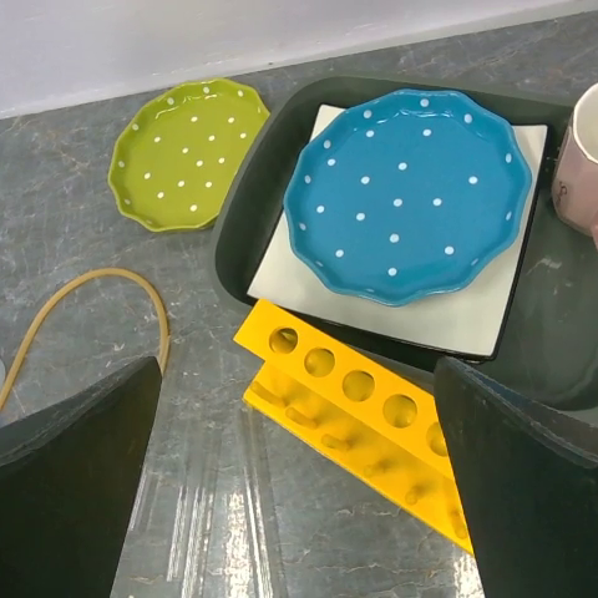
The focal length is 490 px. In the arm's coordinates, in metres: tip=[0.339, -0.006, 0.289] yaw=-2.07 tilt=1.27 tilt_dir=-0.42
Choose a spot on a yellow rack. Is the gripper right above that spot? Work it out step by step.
Yellow rack: at (346, 405)
Where the gripper would land: (383, 447)
Error right in the picture: about -0.015 m
Error up in the picture: about 0.021 m
Picture right, in the arm's axes = (cos(yaw), sin(yaw)) = (cos(-2.07), sin(-2.07)) = (-0.479, -0.878)
Picture up, in the arm's axes = (-sin(yaw), cos(yaw)) = (0.878, -0.479)
Move = error right * picture right + error up * picture up = -0.015 * (-0.479, -0.878) + 0.021 * (0.878, -0.479) = (0.026, 0.003) m
New position = tip + move = (0.339, -0.006) + (0.026, 0.003) = (0.365, -0.003) m
Distance to move = sqrt(0.026^2 + 0.003^2) = 0.026 m
Lined up (within 0.02 m)? 0.026 >= 0.02, so no
